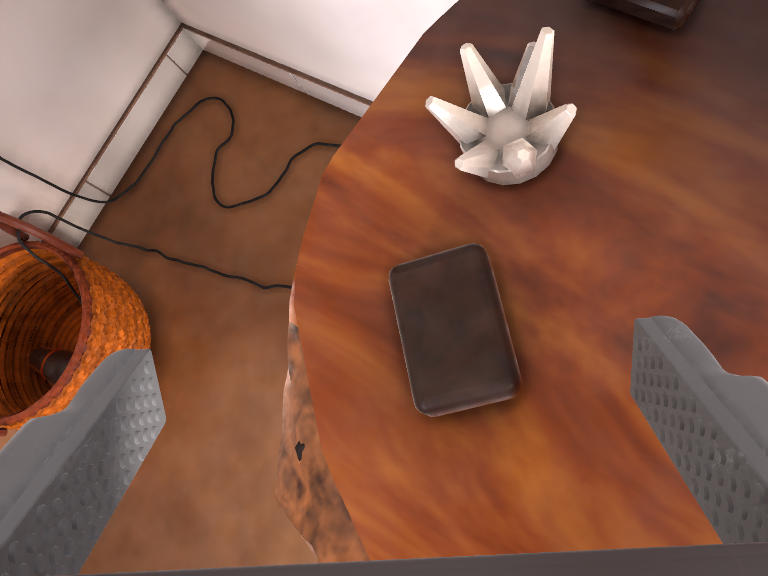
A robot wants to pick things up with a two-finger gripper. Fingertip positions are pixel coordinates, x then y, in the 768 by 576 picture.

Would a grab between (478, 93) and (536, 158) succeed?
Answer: No

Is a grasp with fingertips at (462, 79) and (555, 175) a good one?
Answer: Yes

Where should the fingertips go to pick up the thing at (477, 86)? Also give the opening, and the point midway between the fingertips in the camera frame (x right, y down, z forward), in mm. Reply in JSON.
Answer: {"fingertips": [[452, 90], [567, 158]], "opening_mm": 87, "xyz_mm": [74, -99, 416]}

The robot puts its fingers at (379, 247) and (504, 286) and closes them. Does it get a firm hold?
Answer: No

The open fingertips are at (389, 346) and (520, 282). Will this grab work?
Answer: Yes

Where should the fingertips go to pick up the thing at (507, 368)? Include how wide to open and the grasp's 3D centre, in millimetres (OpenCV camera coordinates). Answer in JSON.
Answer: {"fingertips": [[392, 351], [526, 315]], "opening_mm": 82, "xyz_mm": [43, 27, 404]}

